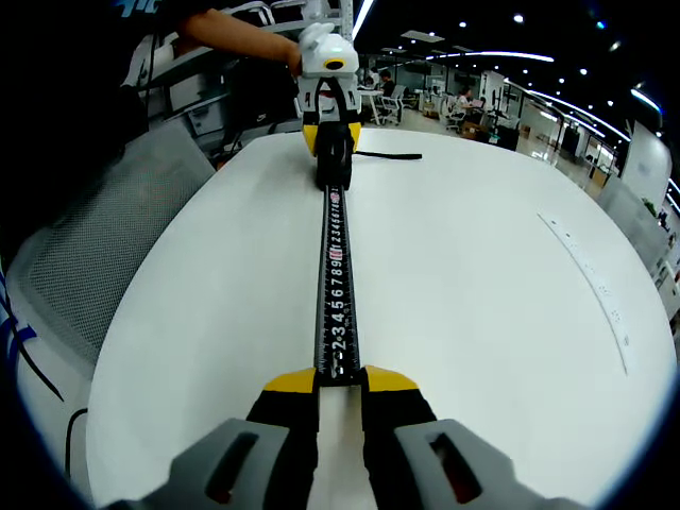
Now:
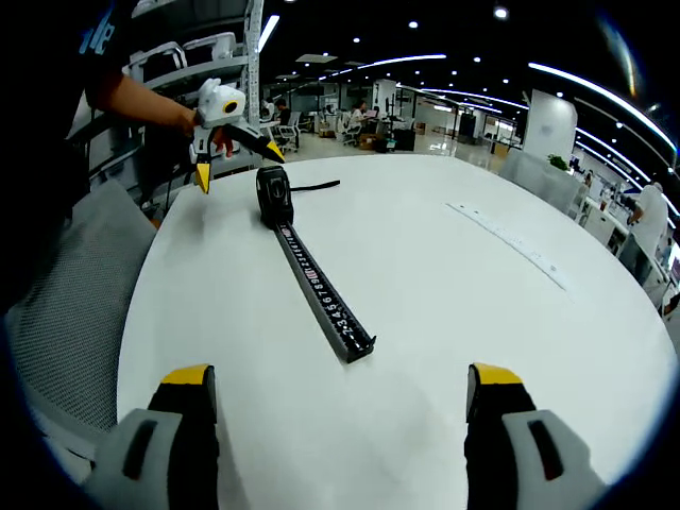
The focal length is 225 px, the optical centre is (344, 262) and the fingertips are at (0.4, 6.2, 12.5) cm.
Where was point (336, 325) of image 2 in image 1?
[328, 332]
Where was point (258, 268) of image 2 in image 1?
[288, 231]
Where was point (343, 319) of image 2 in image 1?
[343, 326]
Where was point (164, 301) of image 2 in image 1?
[185, 246]
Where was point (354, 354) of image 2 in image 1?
[329, 380]
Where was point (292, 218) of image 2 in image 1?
[349, 183]
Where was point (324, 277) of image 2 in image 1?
[349, 263]
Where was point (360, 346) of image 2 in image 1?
[343, 372]
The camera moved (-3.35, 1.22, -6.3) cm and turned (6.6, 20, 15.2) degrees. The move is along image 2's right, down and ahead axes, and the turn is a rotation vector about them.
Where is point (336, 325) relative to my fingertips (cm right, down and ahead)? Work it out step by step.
Match in image 1: (328, 332)
Lens distortion: small
With the camera's turn undone = (328, 332) rotated by (-6.6, -20, -15.2) degrees = (268, 382)
Shift in x = 268 - 336 = -68 px
Pixels from centre = 268 - 344 = -76 px
Depth = (focal length * move right - pixels from centre * move ahead) / shift = (225 * (-3.35) - (-76) * (-6.3)) / (-68) = (-753.75 - 478.8) / (-68) = -1232.55 / (-68) = 18.1 cm
Right of the camera = (x - centre x) * depth / focal length = (336 - 344) * 18.1 / 225 = -0.6 cm
Down from the camera = (y - centre y) * depth / focal length = (325 - 262) * 18.1 / 225 = 5.1 cm
From the fingertips = (right, down, depth) - fingertips = (-0.6, 5.1, 18.1) - (0.4, 6.2, 12.5) = (-1.0, -1.1, 5.6) cm
If I closed now, would that point be between the fingertips? no
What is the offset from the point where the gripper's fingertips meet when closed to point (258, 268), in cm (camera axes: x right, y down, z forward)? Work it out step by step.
Match in image 1: (288, 231)
Lens distortion: small
With the camera's turn undone = (288, 231) rotated by (-6.6, -20, -15.2) degrees = (190, 284)
Shift in x = 190 - 258 = -68 px
Pixels from centre = 190 - 344 = -154 px
Depth = (focal length * move right - pixels from centre * move ahead) / shift = (225 * (-3.35) - (-154) * (-6.3)) / (-68) = (-753.75 - 970.2) / (-68) = -1723.95 / (-68) = 25.4 cm
Right of the camera: about -10.1 cm
Down from the camera: about 0.6 cm
From the fingertips = (right, down, depth) - fingertips = (-10.1, 0.6, 25.4) - (0.4, 6.2, 12.5) = (-10.5, -5.6, 12.9) cm
If I closed now, would that point be between the fingertips? no
